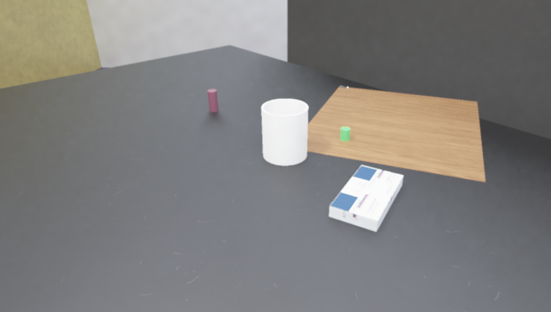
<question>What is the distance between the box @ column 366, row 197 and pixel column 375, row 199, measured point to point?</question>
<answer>That's roughly 14 millimetres.</answer>
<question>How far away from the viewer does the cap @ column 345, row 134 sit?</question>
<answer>The camera is 843 millimetres from the cap @ column 345, row 134.</answer>
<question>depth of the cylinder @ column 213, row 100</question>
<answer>It's about 995 millimetres away.</answer>
